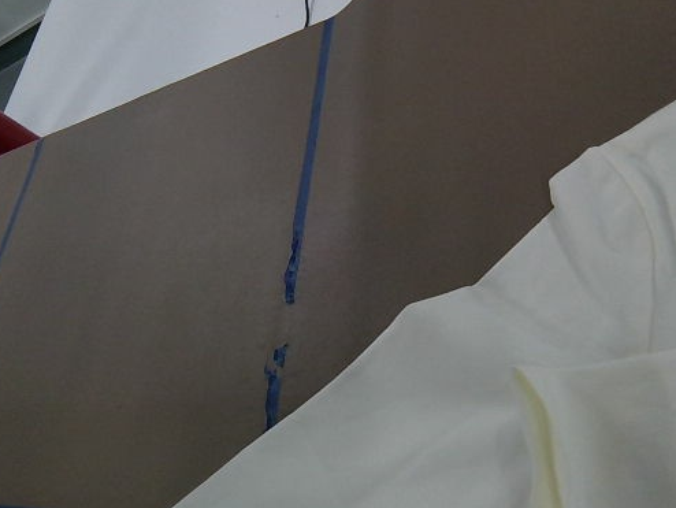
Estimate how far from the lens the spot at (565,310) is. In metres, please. approximately 0.314 metres
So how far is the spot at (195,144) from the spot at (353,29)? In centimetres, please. approximately 16.8 centimetres
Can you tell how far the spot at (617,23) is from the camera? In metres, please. approximately 0.372 metres
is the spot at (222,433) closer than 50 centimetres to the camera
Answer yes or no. yes
